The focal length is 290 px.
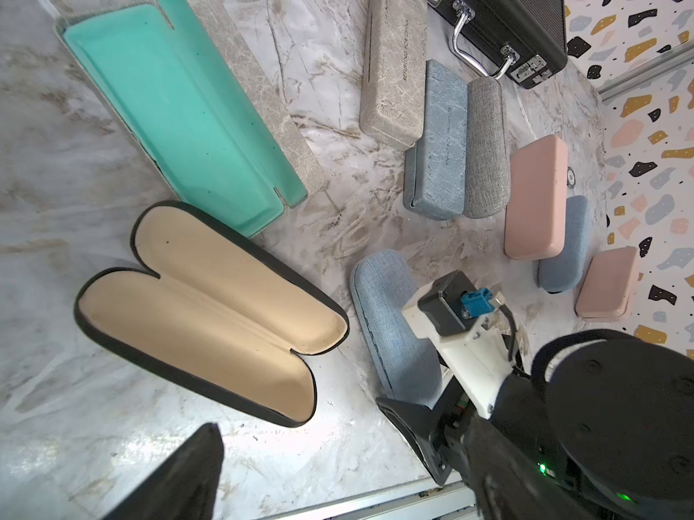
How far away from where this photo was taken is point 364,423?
27.7 cm

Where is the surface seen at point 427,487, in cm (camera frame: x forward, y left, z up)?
(31.0, -8.7, -23.1)

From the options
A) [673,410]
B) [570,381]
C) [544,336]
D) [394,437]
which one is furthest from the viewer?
[544,336]

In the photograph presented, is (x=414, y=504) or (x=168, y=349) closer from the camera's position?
(x=168, y=349)

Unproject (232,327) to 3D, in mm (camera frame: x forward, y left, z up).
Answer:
(220, 88, -49)

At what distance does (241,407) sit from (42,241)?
0.151m

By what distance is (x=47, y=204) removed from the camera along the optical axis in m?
0.176

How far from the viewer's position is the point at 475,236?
0.398m

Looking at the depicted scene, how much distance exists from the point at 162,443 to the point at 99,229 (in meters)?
0.139

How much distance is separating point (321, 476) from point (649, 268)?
0.785m

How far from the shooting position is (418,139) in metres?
0.316

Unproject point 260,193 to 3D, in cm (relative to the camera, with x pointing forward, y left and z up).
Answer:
(24.0, 7.1, 5.0)

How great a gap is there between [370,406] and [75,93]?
32.0cm

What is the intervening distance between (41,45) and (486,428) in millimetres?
303

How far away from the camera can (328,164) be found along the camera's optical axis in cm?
28.5

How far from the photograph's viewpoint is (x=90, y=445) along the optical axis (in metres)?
0.173

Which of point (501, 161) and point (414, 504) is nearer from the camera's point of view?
point (414, 504)

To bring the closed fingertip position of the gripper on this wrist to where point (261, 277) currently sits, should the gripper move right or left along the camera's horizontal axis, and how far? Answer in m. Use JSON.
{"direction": "left", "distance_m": 0.060}

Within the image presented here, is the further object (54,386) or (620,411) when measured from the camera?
(54,386)

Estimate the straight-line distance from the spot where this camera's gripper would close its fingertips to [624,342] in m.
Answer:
0.131

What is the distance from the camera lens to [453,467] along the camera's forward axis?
0.704 feet

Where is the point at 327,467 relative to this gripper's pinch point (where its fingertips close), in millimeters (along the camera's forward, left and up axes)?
(159, 16, -118)

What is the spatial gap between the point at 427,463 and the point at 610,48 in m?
0.885

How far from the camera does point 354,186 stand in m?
0.298

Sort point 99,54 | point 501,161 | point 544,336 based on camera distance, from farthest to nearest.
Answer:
point 544,336, point 501,161, point 99,54

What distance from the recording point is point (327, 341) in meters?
0.240

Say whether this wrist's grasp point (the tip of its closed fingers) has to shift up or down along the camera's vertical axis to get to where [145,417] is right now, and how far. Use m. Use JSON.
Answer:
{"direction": "down", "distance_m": 0.044}
